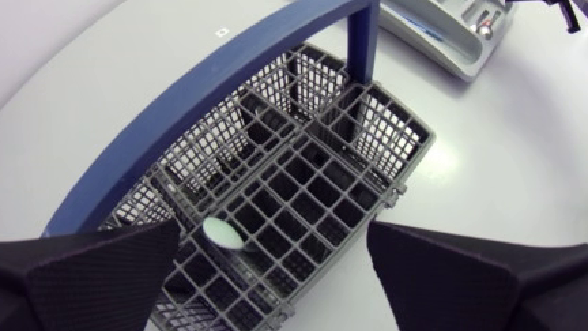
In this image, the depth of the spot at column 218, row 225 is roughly 16.3cm.
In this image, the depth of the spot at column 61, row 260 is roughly 4.4cm.
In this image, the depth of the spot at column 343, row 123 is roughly 21.6cm.
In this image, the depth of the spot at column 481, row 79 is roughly 36.7cm.
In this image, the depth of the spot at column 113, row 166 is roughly 9.6cm.
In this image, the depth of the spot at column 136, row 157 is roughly 9.5cm.
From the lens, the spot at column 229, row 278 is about 16.9cm away.
